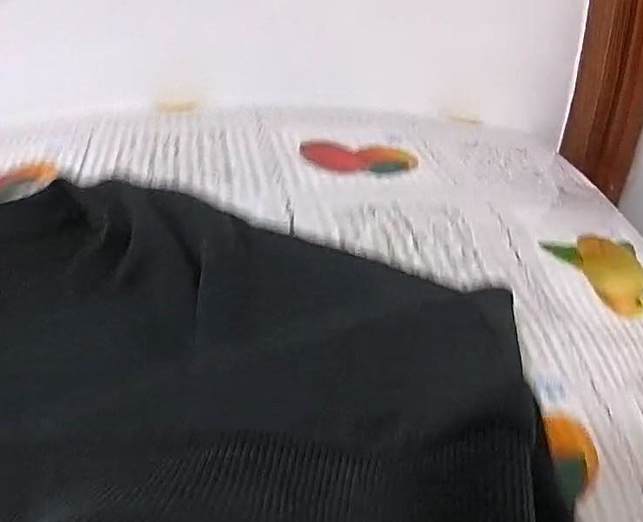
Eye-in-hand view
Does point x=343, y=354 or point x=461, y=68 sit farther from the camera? Point x=461, y=68.
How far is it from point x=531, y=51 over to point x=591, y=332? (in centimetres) 30.6 cm.
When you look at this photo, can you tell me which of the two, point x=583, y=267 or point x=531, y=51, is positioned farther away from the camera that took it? Point x=531, y=51.
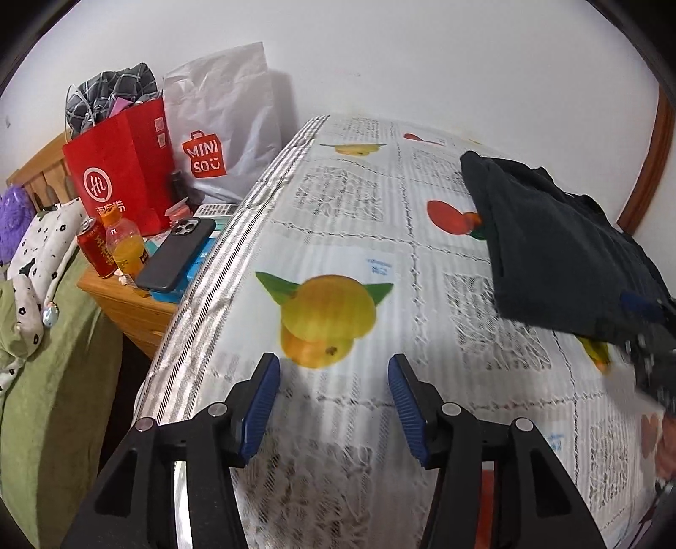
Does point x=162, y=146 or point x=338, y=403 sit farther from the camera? Point x=162, y=146.
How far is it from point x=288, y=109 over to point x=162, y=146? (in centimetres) 26.5 cm.
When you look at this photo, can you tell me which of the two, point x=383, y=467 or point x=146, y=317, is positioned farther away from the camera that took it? Point x=146, y=317.
